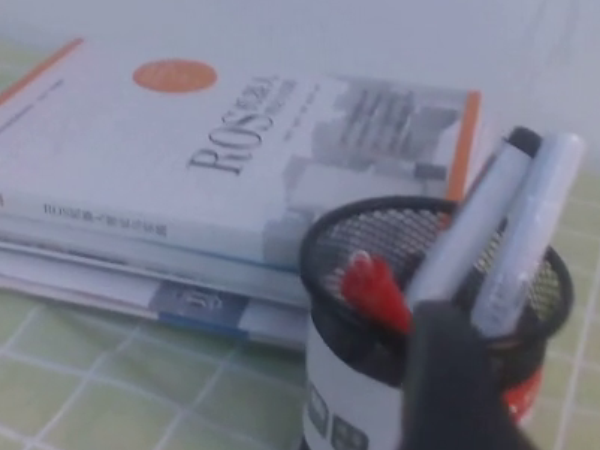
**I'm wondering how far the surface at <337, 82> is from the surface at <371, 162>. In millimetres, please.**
About 101 millimetres.

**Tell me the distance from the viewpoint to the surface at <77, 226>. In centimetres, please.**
About 41.8 centimetres.

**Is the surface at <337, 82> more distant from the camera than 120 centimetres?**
No.

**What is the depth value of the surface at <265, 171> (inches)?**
About 17.3 inches.

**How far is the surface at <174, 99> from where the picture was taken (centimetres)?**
About 50.6 centimetres.

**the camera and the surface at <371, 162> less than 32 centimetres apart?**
No.

